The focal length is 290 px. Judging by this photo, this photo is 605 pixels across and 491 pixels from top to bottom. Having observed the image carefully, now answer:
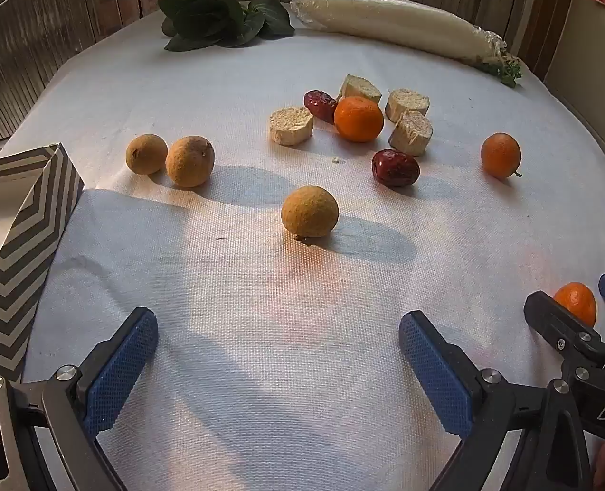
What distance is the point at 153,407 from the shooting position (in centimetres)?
8.9

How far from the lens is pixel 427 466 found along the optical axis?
0.273ft

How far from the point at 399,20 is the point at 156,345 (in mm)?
416

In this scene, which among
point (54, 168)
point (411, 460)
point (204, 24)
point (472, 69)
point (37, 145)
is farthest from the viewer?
point (472, 69)

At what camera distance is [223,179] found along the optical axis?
15.4 cm

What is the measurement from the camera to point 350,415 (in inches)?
3.76

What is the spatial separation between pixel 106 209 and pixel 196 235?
6.1 centimetres

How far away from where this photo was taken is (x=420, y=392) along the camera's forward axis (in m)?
0.10

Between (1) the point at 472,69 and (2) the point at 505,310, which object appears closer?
(2) the point at 505,310

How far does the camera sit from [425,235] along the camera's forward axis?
143 mm

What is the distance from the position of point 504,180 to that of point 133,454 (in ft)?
0.89

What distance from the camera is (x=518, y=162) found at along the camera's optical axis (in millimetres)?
159

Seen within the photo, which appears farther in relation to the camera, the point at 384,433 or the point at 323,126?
the point at 323,126

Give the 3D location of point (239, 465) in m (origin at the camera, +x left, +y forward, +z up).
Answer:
(0.021, 0.082, -0.080)

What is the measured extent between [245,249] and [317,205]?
0.126 feet

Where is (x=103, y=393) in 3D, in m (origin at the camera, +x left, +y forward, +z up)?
(0.056, 0.062, -0.044)

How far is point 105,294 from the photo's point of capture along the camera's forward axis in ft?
0.36

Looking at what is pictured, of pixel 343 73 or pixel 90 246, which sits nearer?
pixel 90 246

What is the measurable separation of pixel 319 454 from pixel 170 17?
16.98 inches

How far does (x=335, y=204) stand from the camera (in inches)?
5.05

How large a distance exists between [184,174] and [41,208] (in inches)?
3.23

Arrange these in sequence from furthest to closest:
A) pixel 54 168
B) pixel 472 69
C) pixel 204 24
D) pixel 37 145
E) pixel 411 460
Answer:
pixel 472 69, pixel 204 24, pixel 37 145, pixel 54 168, pixel 411 460

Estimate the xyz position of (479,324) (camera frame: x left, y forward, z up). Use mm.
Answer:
(-85, 118, -38)
